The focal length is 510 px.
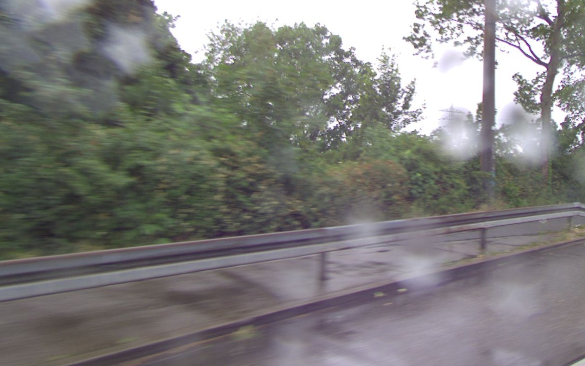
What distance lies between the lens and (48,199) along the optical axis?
7.64 meters

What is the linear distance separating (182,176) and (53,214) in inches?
79.5

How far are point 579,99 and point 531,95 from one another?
21.8 metres

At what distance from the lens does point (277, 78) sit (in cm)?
1010

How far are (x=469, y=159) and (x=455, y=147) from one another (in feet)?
3.56

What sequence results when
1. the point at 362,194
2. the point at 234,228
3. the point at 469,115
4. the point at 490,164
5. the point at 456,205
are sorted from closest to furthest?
the point at 234,228
the point at 362,194
the point at 456,205
the point at 490,164
the point at 469,115

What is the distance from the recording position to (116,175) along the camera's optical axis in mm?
7871

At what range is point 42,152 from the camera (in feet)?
25.3

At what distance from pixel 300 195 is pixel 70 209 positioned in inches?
185

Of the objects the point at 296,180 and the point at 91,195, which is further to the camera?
the point at 296,180

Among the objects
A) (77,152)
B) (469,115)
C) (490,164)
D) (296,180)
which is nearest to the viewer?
(77,152)

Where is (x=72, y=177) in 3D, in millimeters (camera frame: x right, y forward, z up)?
(-3135, 7809, 84)

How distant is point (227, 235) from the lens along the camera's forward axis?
9.89 metres

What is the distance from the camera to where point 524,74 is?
19.5 m

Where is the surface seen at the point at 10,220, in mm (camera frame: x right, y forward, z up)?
(-3698, 7309, -475)

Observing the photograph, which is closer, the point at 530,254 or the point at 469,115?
the point at 530,254

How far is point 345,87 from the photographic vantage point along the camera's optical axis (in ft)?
181

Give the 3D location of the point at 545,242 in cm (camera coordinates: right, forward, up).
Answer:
(488, 929, -112)

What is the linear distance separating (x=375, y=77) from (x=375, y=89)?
2.97 feet

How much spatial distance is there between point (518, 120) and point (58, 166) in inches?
670

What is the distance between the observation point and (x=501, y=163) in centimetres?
1683

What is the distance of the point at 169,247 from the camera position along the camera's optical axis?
874 cm

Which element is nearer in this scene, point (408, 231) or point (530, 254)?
point (408, 231)
